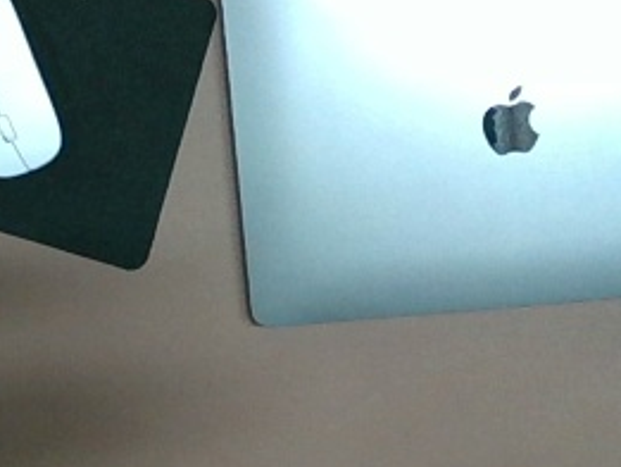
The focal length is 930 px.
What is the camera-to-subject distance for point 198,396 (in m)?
0.55

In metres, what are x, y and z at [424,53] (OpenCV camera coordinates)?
(0.062, -0.100, 0.513)

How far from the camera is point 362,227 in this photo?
528 mm

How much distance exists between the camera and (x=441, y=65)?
0.52m

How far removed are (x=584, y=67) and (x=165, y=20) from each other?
23.4 cm

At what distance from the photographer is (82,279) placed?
53.2cm

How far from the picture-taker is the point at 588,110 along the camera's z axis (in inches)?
20.59

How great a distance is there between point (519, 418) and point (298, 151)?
0.670ft

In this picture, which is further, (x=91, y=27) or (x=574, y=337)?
(x=574, y=337)

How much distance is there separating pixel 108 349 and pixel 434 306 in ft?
0.63

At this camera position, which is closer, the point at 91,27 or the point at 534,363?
the point at 91,27

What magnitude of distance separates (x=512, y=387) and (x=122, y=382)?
9.00 inches

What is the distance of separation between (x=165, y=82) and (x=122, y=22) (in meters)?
0.04

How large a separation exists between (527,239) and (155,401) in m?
0.23

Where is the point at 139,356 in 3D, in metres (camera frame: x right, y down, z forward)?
(-0.102, 0.072, 0.541)

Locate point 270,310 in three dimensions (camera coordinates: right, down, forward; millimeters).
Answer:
(-24, 44, 535)

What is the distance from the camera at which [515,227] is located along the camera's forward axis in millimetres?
532

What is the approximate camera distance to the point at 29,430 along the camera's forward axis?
54.5cm

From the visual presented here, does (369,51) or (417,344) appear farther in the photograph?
(417,344)

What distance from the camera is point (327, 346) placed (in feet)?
1.79

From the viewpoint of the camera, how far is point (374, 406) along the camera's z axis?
552 mm
